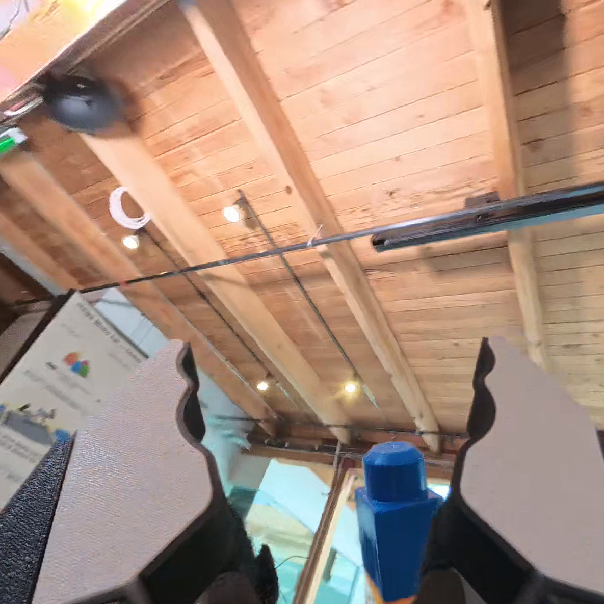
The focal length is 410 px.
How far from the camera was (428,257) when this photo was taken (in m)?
2.999

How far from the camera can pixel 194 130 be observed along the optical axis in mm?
3079

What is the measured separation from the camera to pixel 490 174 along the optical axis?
2433mm

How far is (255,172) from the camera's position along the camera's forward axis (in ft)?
10.197

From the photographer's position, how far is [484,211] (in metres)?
2.083

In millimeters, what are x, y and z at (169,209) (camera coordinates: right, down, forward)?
(-1010, -685, 3458)

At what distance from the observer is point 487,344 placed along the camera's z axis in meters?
0.109

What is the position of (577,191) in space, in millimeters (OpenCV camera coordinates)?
(1258, -488, 1852)

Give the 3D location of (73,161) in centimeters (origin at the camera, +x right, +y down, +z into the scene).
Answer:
(-185.2, -111.0, 378.1)

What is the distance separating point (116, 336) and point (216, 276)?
317.6 centimetres

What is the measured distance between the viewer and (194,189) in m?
3.477

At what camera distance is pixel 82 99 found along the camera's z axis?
2.577 meters

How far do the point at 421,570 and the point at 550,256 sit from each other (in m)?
2.960

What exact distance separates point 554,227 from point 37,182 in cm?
410.4

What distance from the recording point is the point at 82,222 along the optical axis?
4198mm
